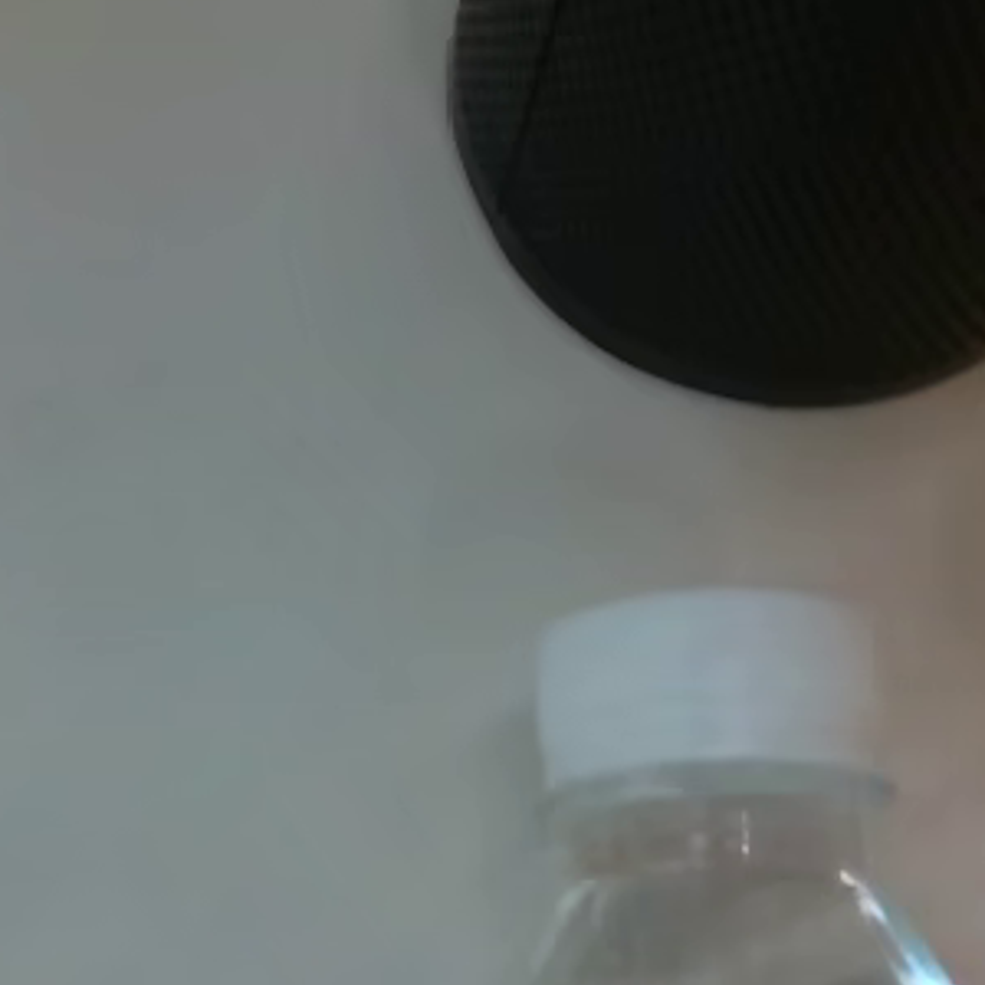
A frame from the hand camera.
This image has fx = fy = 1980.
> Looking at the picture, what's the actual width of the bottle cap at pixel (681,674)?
1.9 cm
